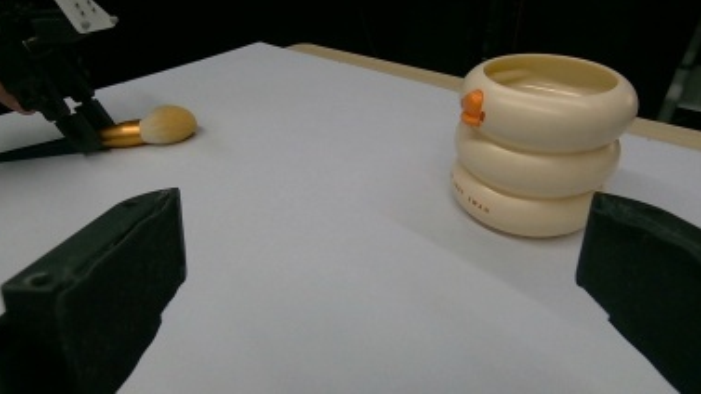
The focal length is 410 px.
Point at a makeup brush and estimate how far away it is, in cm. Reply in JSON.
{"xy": [166, 127], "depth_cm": 40.2}
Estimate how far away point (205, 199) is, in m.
0.329
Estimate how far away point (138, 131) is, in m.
0.406
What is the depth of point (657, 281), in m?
0.068
